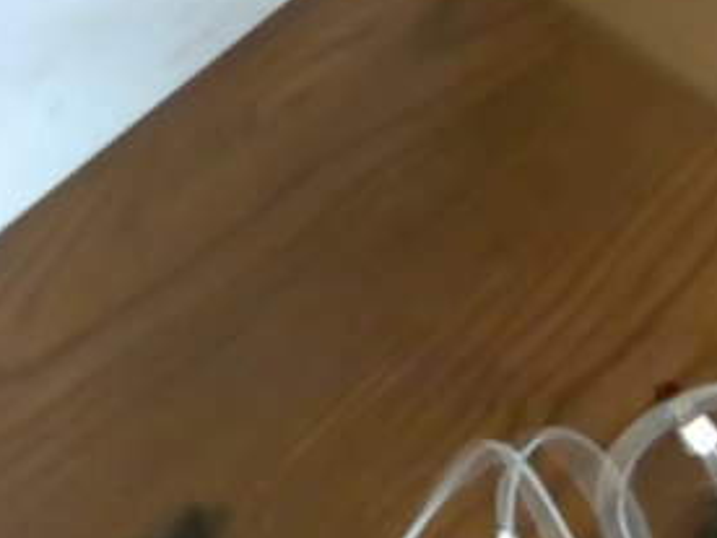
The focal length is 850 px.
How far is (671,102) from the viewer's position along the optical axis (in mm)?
444

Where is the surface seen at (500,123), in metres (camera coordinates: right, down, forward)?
(0.080, -0.081, 0.464)

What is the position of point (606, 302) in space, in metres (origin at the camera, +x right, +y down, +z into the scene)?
(0.122, 0.017, 0.404)

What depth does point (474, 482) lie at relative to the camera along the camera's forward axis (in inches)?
15.10

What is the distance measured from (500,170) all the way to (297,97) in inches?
5.26

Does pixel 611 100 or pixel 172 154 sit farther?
pixel 172 154

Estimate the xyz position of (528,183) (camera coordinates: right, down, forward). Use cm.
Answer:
(9.1, -4.6, 44.4)

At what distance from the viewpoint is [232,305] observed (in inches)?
17.95

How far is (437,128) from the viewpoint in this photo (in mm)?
473

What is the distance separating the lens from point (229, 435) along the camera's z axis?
0.424 m

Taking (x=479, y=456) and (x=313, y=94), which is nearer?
(x=479, y=456)

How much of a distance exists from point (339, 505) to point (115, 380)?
141 mm

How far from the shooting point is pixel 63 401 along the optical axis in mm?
456

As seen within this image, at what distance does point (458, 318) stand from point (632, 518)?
4.96 inches

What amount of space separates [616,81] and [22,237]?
13.84 inches

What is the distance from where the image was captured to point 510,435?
388 millimetres

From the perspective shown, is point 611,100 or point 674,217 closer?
point 674,217

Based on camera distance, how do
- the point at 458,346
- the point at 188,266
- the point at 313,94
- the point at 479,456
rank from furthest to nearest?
the point at 313,94, the point at 188,266, the point at 458,346, the point at 479,456

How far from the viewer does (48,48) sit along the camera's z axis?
0.455 meters

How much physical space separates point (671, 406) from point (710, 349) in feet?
0.111

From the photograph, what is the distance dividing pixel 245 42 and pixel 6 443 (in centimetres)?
26.9

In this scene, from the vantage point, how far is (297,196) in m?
0.476

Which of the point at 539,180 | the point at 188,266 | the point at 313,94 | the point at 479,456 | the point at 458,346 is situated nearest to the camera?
the point at 479,456
